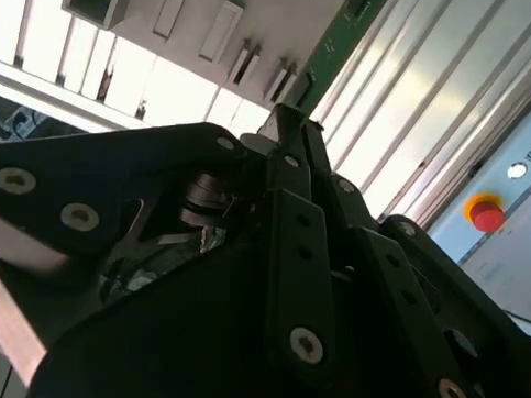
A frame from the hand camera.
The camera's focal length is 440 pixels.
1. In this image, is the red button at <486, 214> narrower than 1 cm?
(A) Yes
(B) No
B
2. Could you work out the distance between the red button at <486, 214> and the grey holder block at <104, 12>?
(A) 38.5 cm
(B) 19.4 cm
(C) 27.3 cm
A
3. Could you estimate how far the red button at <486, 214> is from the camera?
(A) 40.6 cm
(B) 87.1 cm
A
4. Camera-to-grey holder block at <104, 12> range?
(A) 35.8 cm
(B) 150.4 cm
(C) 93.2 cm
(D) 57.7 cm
A
